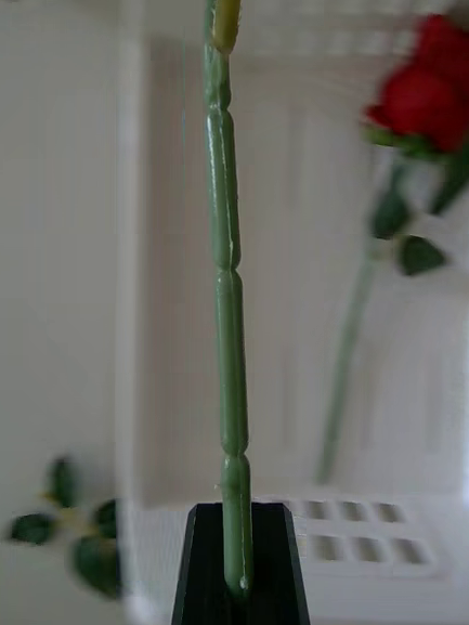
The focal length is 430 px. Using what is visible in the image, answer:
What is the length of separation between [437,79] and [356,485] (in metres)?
0.276

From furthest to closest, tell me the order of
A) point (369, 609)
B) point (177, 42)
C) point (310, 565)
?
point (177, 42) → point (310, 565) → point (369, 609)

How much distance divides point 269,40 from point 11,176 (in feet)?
0.696

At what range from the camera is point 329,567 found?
9.76 inches

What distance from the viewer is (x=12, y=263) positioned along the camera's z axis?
0.322 m

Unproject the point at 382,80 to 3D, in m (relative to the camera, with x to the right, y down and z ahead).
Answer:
(0.106, -0.166, 0.300)

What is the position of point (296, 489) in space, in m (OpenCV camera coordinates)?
(0.046, 0.132, 0.319)

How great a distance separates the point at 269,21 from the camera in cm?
26.4

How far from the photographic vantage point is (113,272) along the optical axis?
322 mm

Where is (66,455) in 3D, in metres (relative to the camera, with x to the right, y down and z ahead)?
(-0.130, 0.111, 0.330)

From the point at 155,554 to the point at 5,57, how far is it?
1.197ft

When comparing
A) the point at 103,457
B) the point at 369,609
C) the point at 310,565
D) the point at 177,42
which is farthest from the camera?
the point at 103,457

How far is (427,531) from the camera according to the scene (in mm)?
280

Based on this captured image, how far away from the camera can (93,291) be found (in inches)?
12.70

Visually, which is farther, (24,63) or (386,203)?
(24,63)

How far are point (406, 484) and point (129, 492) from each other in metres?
0.201

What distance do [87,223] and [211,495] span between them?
22.4cm

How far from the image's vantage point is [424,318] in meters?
0.312

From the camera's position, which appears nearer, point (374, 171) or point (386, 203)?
point (386, 203)

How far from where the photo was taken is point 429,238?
1.009ft

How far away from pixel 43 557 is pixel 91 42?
0.399m

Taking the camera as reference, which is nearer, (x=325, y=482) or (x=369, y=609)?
(x=369, y=609)

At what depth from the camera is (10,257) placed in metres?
0.322
